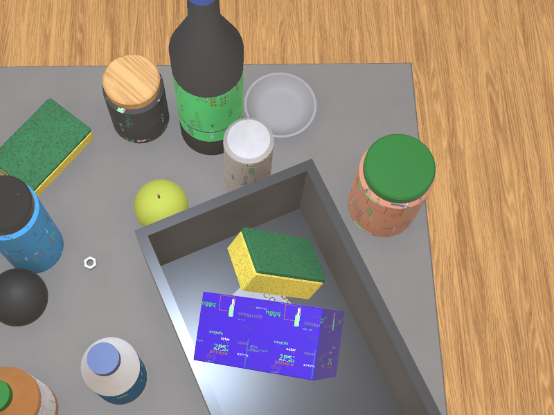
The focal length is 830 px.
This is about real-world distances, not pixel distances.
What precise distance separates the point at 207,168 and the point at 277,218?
10.5cm

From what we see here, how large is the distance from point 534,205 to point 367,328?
1.12m

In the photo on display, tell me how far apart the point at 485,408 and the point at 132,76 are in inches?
45.40

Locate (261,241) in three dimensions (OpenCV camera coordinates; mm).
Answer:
(-16, 36, 881)

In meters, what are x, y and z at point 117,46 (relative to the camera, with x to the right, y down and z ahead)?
(-0.381, -0.384, 1.986)

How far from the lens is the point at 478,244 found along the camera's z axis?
185.5 cm

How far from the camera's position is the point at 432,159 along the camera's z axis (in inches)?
34.70

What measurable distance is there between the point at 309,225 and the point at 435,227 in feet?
3.11

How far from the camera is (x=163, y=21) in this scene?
2.02 meters

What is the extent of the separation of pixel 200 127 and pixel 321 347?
0.986ft

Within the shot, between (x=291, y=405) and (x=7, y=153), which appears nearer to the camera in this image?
(x=291, y=405)

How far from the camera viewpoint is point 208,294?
31.76 inches

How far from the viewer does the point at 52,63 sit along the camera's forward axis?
6.442ft

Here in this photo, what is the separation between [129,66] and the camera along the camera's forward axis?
92.5 centimetres

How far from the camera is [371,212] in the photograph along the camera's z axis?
3.005 ft

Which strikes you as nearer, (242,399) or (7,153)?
(242,399)

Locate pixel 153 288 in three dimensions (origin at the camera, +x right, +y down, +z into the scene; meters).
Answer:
(-0.141, 0.092, 0.948)

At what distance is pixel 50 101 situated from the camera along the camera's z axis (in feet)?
3.26

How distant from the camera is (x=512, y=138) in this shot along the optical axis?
194.8 centimetres

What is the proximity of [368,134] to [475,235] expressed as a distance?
2.997 ft
